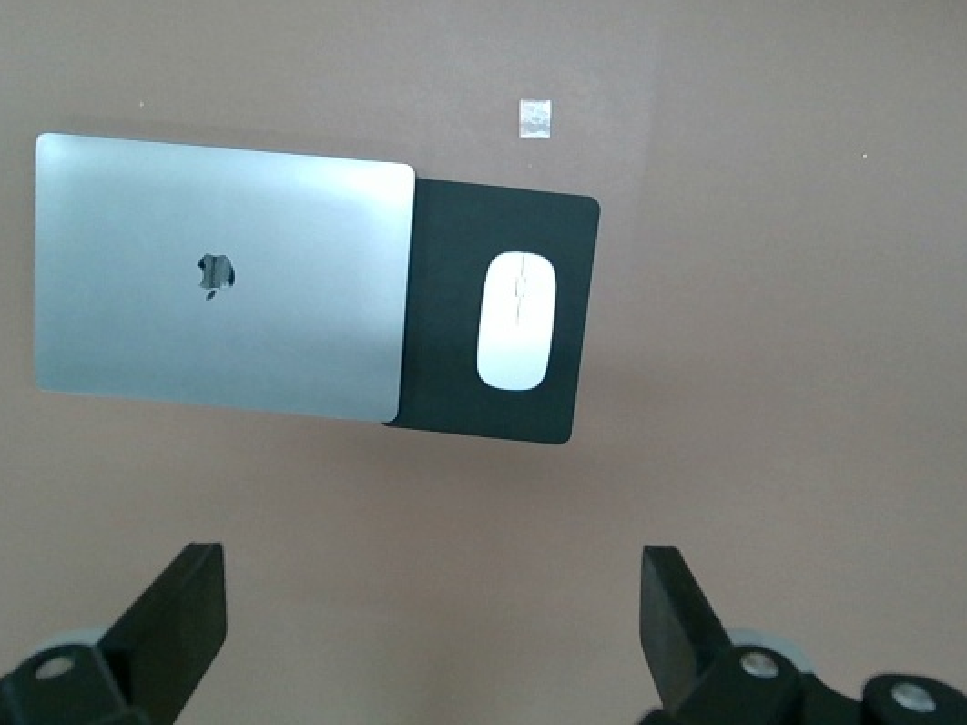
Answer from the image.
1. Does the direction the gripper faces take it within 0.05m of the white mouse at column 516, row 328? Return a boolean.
True
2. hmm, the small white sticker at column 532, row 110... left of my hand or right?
Right.
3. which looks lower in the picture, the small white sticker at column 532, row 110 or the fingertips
The fingertips.
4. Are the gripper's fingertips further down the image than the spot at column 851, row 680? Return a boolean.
False.
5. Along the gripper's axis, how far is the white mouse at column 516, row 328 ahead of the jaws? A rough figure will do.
Approximately 0.42m.
